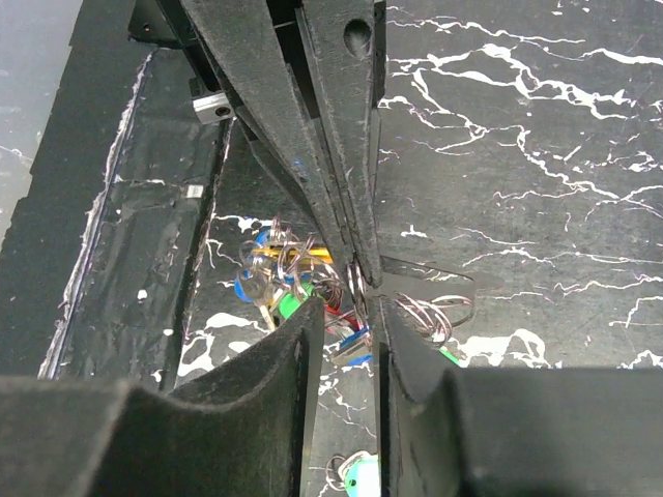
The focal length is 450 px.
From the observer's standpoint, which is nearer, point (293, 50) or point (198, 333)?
point (293, 50)

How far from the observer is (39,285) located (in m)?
0.29

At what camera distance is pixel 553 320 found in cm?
26.3

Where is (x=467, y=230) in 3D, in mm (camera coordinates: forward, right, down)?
(285, 89, -12)

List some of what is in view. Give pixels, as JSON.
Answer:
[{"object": "keyring", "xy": [354, 280]}]

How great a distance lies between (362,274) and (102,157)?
0.24 meters

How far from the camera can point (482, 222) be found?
28.6cm

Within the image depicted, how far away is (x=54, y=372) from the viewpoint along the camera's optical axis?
0.900ft

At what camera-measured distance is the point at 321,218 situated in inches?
5.64

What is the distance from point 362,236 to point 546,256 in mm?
181

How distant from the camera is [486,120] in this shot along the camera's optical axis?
1.016ft

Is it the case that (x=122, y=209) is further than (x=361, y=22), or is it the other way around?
(x=122, y=209)

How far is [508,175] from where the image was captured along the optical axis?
0.29 meters

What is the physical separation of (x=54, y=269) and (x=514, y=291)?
11.31 inches

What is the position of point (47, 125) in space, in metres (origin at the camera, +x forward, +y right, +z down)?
(0.329, -0.197, -0.085)

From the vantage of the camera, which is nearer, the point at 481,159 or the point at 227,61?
the point at 227,61

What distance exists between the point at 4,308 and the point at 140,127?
142 millimetres

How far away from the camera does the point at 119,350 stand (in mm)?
279
